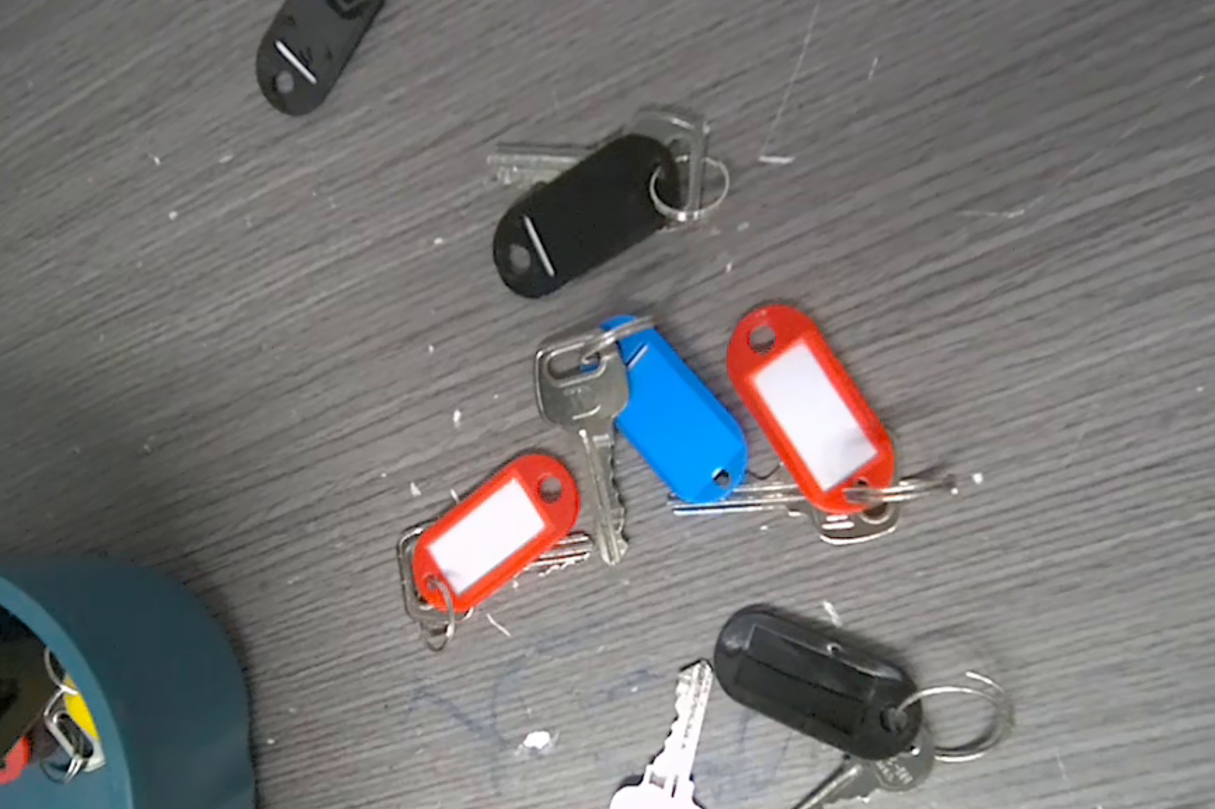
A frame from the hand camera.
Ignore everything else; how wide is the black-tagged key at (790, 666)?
Approx. 2.4 cm.
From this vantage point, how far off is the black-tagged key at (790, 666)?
Approx. 22.4 cm.
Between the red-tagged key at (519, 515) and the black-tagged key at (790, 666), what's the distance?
Approx. 7.5 cm.
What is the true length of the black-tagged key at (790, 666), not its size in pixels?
Approx. 5.0 cm.
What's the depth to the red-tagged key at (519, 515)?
Approx. 24.0 cm.
